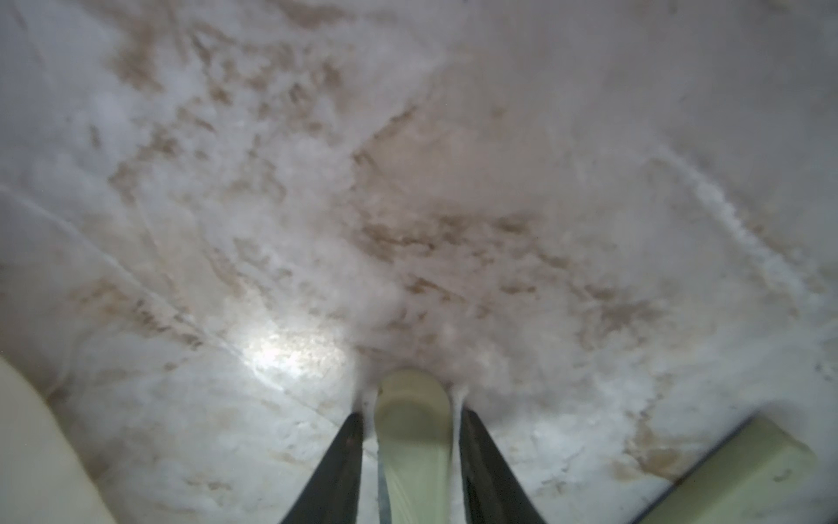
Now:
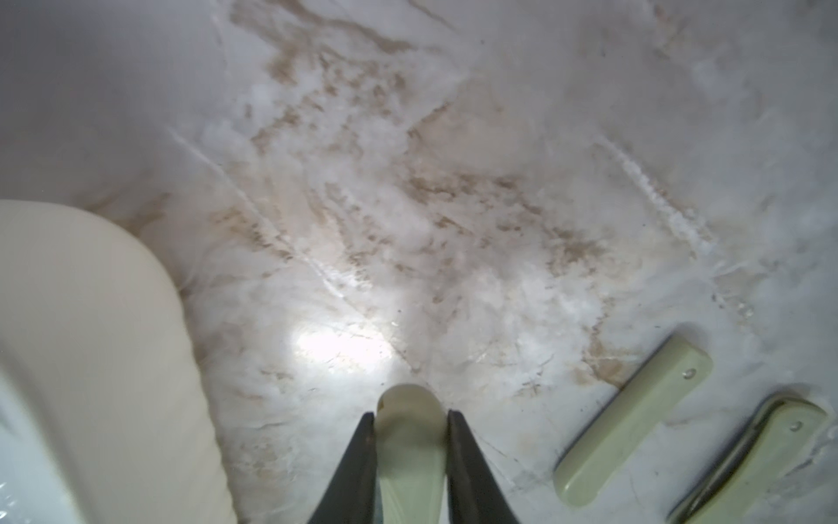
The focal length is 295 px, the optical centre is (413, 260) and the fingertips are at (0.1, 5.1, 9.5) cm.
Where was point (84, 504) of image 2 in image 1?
out of view
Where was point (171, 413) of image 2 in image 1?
out of view
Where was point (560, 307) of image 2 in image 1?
[594, 390]
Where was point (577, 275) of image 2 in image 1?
[619, 347]
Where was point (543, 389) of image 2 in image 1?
[569, 487]
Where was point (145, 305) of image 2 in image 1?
out of view
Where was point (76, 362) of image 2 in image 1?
out of view
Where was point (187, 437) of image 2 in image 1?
out of view
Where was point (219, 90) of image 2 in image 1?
[41, 105]
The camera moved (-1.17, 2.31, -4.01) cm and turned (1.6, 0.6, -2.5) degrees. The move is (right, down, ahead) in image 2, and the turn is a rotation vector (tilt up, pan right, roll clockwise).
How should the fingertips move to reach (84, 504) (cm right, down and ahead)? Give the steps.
In image 1: out of view, so can't triangulate
Depth by eye: about 7.7 cm
Right of the camera: about -8.6 cm
Down from the camera: about 5.9 cm
From the fingertips = (right, down, depth) - fingertips = (-8.6, 5.9, 7.7) - (0.1, 5.1, 9.5) = (-8.7, 0.8, -1.8) cm
Would the fingertips close on that exact spot? no
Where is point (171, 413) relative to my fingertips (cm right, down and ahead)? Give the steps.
In image 1: out of view, so can't triangulate
Depth by eye: about 11.3 cm
Right of the camera: about -9.3 cm
Down from the camera: about 5.5 cm
From the fingertips = (right, down, depth) - fingertips = (-9.3, 5.5, 11.3) - (0.1, 5.1, 9.5) = (-9.4, 0.4, 1.8) cm
Would the fingertips close on that exact spot? no
